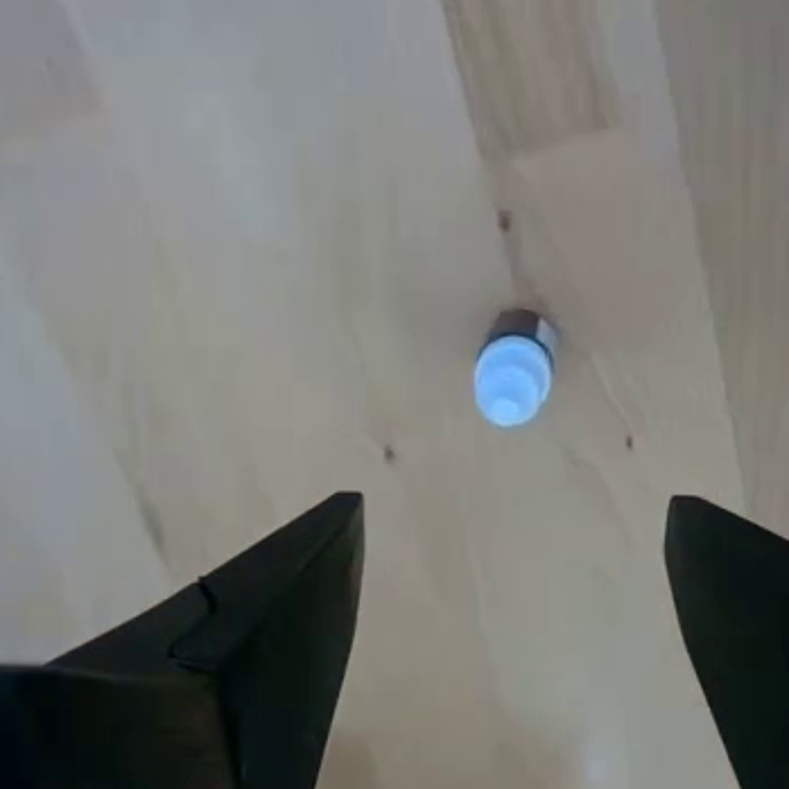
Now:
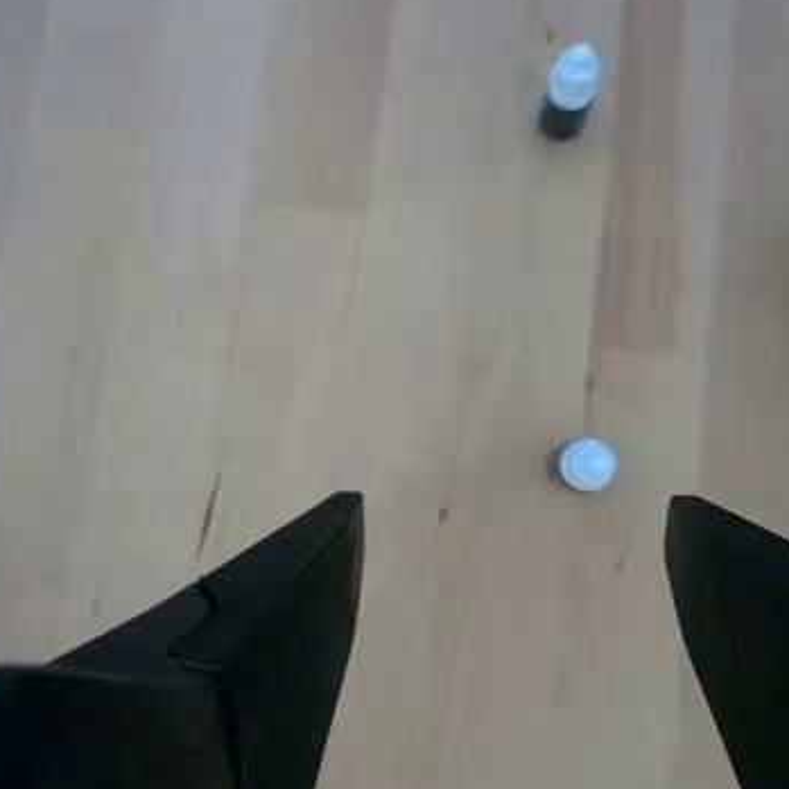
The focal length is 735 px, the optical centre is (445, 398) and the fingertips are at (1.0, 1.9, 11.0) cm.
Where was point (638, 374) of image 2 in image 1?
[568, 175]
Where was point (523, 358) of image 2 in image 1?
[395, 222]
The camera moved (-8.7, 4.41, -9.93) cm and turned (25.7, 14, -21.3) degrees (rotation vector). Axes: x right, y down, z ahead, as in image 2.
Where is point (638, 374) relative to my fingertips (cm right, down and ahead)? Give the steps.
Match in image 1: (568, 175)
Lens distortion: small
Without the rotation = (568, 175) rotated by (-25.7, -14, 21.3) degrees = (397, 532)
Disparity in x = 397 - 638 = -241 px
Pixels from centre = 397 - 445 = -48 px
Depth = (focal length * move right - pixels from centre * move ahead) / disparity = (735 * (-8.7) - (-48) * (-9.93)) / (-241) = (-6394.5 - 476.64) / (-241) = -6871.14 / (-241) = 28.5 cm
Right of the camera = (x - centre x) * depth / focal length = (638 - 445) * 28.5 / 735 = 7.5 cm
Down from the camera = (y - centre y) * depth / focal length = (374 - 398) * 28.5 / 735 = -0.9 cm
Offset = (right, down, depth) - fingertips = (7.5, -0.9, 28.5) - (1.0, 1.9, 11.0) = (6.5, -2.8, 17.5) cm
Would closing now pinch that exact spot? no
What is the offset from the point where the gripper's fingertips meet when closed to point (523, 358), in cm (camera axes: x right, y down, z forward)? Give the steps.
Match in image 1: (395, 222)
Lens distortion: small
Without the rotation = (395, 222) rotated by (-25.7, -14, 21.3) degrees = (219, 510)
Disparity in x = 219 - 523 = -304 px
Pixels from centre = 219 - 445 = -226 px
Depth = (focal length * move right - pixels from centre * move ahead) / disparity = (735 * (-8.7) - (-226) * (-9.93)) / (-304) = (-6394.5 - 2244.18) / (-304) = -8638.68 / (-304) = 28.4 cm
Right of the camera = (x - centre x) * depth / focal length = (523 - 445) * 28.4 / 735 = 3.0 cm
Down from the camera = (y - centre y) * depth / focal length = (358 - 398) * 28.4 / 735 = -1.5 cm
Offset = (right, down, depth) - fingertips = (3.0, -1.5, 28.4) - (1.0, 1.9, 11.0) = (2.0, -3.4, 17.4) cm
Would closing now pinch that exact spot? no
